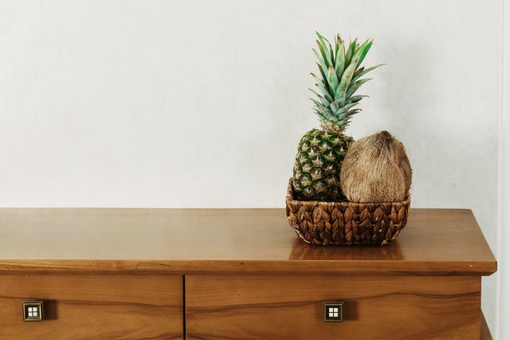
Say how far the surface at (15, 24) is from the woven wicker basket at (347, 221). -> roughly 0.80 m
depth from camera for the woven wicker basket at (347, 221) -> roughly 1.68 m
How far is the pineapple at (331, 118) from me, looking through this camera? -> roughly 1.75 m
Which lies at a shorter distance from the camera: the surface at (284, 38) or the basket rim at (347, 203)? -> the basket rim at (347, 203)
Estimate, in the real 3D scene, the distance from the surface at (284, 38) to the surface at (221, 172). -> roughly 0.30 m
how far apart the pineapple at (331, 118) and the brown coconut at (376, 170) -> roughly 0.14 m
